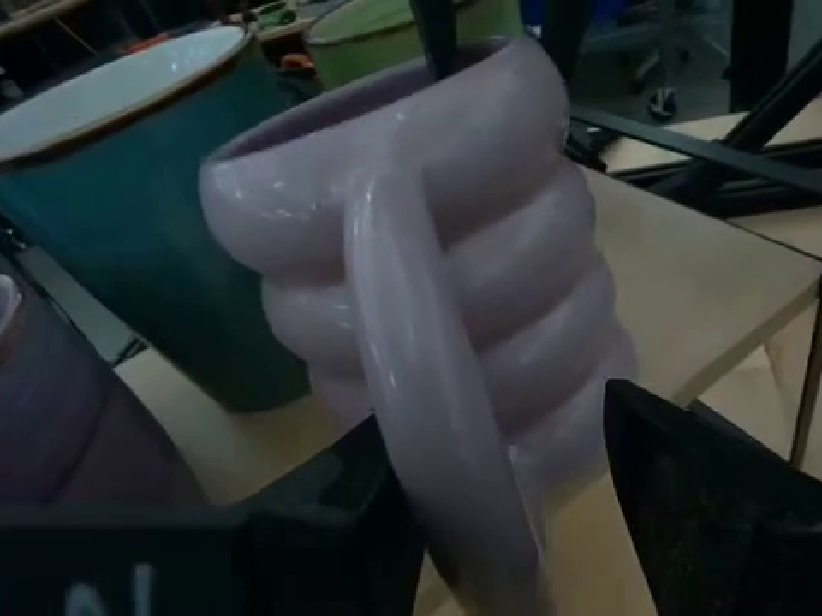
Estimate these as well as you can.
How far above or below the gripper's pointing line does the teal mug at (84, 159) sit in the in-hand camera? Tell me briefly. Moving 4.4 centimeters up aligns it.
Is the separation between the green mug at (362, 40) and the tool tip below 20 centimeters? yes
The teal mug at (84, 159) — how far ahead of the fingertips along the approach axis? Tell me briefly. 5.0 centimeters from the fingertips.
